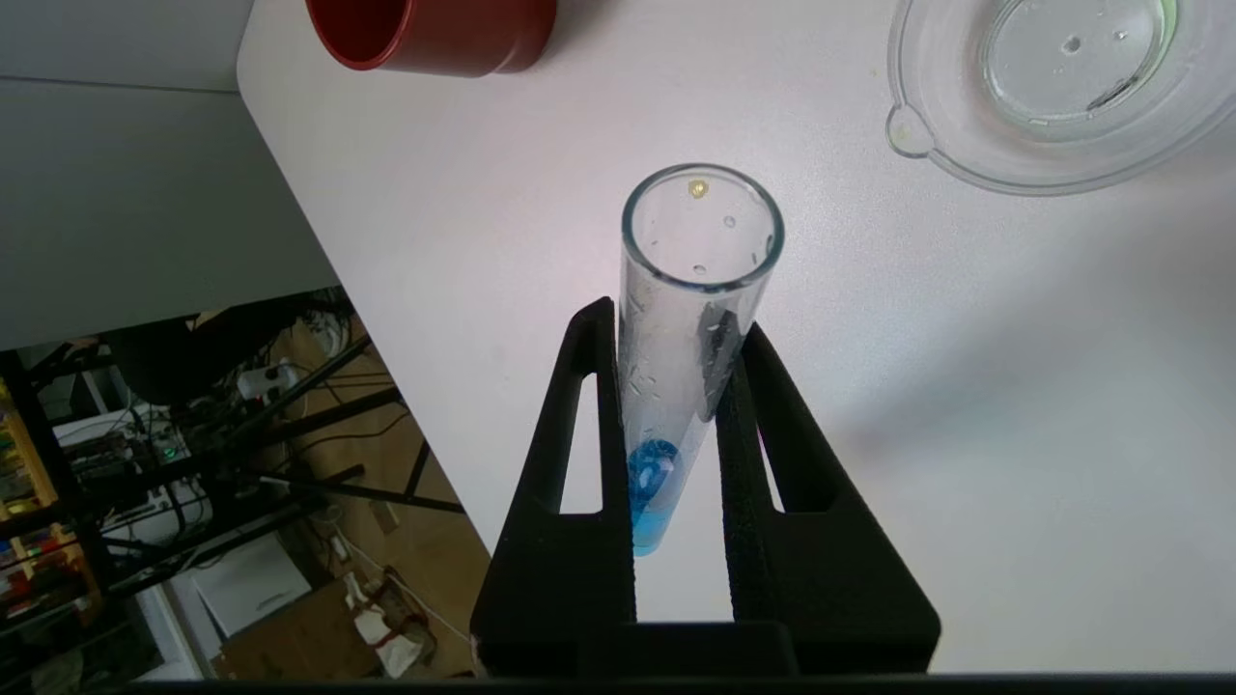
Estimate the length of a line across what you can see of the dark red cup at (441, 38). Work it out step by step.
Real size ≈ 10.5 cm
Edge pixels: (320, 38), (548, 38)
Apparent size = 548 - 320 = 228 px
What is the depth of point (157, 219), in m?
0.622
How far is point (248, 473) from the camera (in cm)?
128.6
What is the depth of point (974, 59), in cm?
21.4
